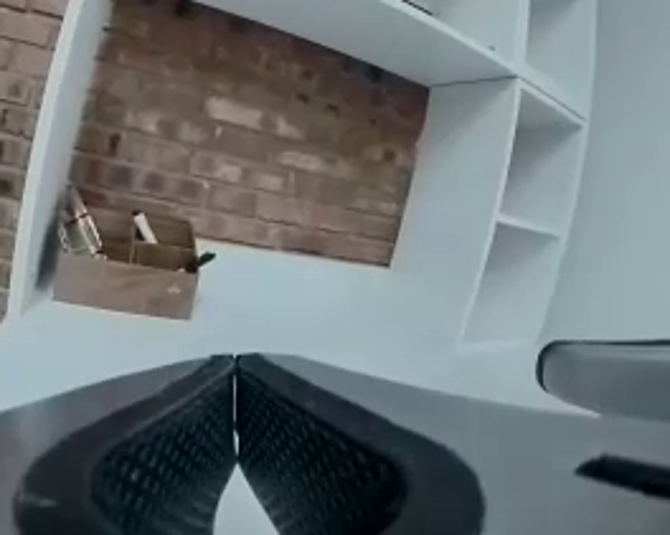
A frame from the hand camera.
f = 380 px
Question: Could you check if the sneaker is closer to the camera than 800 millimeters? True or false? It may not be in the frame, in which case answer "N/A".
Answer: N/A

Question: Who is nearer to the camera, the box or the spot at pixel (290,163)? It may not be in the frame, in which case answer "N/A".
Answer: box

